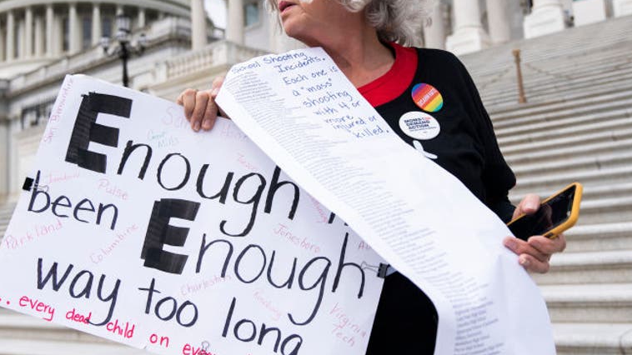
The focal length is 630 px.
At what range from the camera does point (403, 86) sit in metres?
1.75

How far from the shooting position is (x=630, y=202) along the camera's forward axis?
565 cm

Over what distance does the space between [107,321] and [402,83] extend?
1.07 meters

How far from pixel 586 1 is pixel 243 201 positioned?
20.6m

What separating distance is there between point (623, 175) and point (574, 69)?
6459mm

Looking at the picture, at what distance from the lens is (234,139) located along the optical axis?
180 centimetres

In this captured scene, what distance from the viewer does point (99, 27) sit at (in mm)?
68957

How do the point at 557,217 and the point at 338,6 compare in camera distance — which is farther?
the point at 338,6

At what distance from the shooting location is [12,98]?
187ft

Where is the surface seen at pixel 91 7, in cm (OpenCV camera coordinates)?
(-2488, -1896, 6962)

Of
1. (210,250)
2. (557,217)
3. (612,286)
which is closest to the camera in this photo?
(557,217)

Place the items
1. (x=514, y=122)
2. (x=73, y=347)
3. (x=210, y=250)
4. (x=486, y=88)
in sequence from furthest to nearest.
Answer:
1. (x=486, y=88)
2. (x=514, y=122)
3. (x=73, y=347)
4. (x=210, y=250)

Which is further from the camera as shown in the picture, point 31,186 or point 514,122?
point 514,122

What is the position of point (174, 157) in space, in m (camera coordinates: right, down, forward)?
(-0.42, -0.06, 1.87)

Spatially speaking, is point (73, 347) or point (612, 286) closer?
point (612, 286)

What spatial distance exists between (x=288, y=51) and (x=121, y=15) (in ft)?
52.7

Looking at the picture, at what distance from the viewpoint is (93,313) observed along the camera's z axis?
6.04ft

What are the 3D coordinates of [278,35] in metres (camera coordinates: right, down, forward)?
(-0.14, -0.54, 2.38)

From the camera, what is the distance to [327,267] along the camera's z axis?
5.50 ft

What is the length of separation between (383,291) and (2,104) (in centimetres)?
6324

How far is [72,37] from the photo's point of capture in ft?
226

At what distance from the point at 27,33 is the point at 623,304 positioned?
75.9 metres

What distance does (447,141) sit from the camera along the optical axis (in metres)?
1.68
